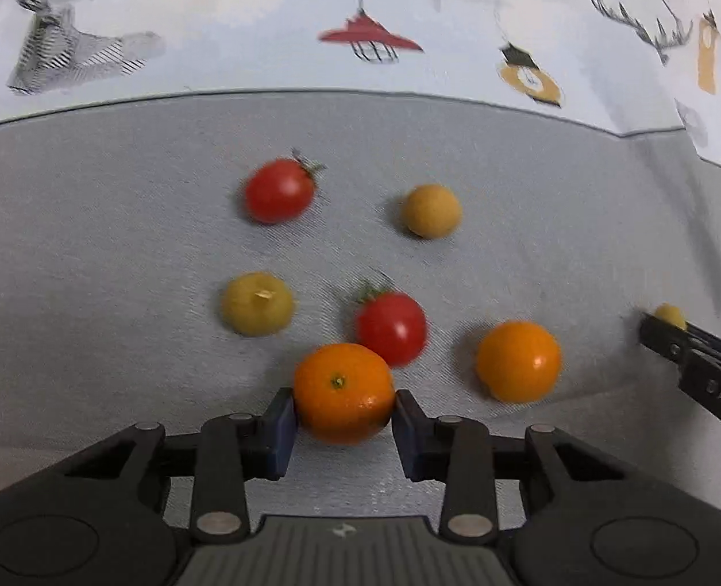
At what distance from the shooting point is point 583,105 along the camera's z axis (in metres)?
0.31

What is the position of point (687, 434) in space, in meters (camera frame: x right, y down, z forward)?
(0.208, 0.089, 0.202)

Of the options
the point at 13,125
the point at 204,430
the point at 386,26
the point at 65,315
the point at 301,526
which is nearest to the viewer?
the point at 301,526

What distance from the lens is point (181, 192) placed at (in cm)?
20.0

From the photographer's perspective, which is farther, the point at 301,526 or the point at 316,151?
the point at 316,151

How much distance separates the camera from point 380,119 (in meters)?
0.25

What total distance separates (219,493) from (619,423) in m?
0.21

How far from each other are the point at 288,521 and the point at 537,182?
256 mm

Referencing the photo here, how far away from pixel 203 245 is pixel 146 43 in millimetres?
180

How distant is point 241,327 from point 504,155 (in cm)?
19.8

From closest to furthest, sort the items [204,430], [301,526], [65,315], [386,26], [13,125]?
1. [301,526]
2. [204,430]
3. [65,315]
4. [13,125]
5. [386,26]

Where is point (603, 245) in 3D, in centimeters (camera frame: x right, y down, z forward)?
(15.9, -3.2, 24.7)

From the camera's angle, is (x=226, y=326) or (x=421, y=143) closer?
(x=226, y=326)

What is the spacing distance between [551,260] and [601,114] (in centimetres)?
19.4

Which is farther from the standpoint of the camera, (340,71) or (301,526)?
(340,71)

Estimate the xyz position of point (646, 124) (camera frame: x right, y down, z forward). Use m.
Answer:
(0.266, -0.156, 0.308)

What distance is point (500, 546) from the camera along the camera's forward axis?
5.6cm

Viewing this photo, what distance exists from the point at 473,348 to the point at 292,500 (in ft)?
0.35

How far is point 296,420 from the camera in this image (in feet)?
0.46

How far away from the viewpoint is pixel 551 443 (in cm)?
8.8

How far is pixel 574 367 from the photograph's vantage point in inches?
8.07

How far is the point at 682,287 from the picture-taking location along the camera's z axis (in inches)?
9.86

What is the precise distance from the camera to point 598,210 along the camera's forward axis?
259 mm
